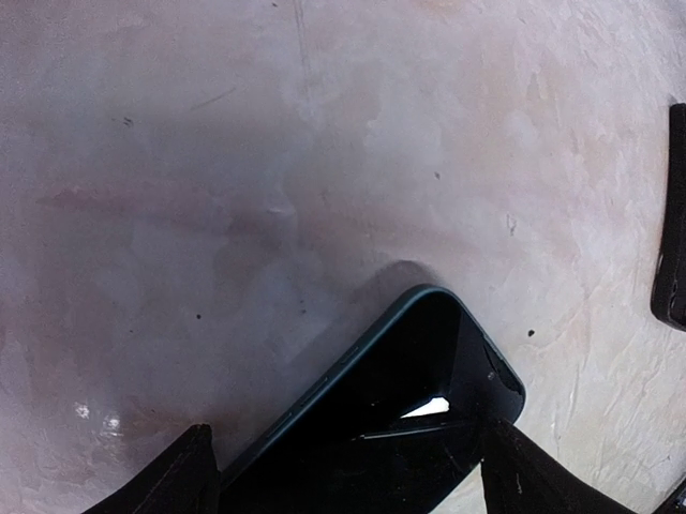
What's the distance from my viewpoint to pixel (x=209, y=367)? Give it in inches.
about 3.8 inches
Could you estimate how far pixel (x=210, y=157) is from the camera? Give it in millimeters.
about 91 millimeters
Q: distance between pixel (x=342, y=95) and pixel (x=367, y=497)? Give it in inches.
about 4.9 inches
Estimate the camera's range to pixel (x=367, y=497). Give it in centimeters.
about 10.7 centimeters
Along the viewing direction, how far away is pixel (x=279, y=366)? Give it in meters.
about 0.102 meters
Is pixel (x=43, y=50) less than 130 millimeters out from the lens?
yes
